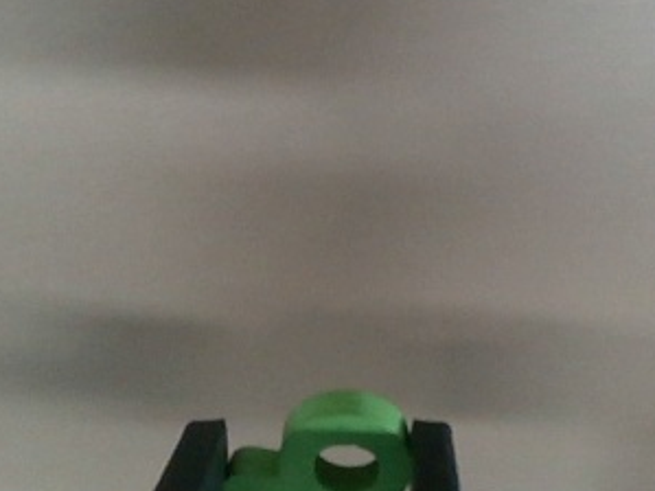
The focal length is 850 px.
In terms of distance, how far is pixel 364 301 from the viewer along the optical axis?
201 millimetres

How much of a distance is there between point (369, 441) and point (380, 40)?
8.2cm

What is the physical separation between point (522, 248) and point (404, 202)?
3.0 cm

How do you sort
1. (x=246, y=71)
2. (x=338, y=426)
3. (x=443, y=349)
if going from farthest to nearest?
(x=443, y=349)
(x=246, y=71)
(x=338, y=426)

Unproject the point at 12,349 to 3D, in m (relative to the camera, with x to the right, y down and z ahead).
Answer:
(-0.075, 0.024, 0.209)

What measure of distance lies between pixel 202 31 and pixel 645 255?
112 millimetres

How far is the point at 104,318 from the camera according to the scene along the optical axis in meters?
0.205

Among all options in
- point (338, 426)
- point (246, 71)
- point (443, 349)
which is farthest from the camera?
point (443, 349)

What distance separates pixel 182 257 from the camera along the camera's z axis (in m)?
0.198

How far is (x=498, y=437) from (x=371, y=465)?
6.7cm

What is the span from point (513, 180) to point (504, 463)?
0.246 ft

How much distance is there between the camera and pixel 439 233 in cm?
19.4

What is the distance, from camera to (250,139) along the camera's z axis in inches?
7.36

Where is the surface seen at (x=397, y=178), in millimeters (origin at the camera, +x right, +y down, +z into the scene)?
(16, -15, 189)

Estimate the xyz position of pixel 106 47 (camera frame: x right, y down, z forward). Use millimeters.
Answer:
(-47, -42, 180)

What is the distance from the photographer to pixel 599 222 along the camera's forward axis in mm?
192

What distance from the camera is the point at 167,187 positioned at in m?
0.192

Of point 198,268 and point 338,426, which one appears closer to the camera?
point 338,426

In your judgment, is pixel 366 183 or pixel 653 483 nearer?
pixel 366 183

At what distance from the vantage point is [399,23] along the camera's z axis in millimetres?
176

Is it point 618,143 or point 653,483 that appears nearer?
point 618,143

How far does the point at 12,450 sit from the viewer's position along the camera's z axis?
0.723 ft
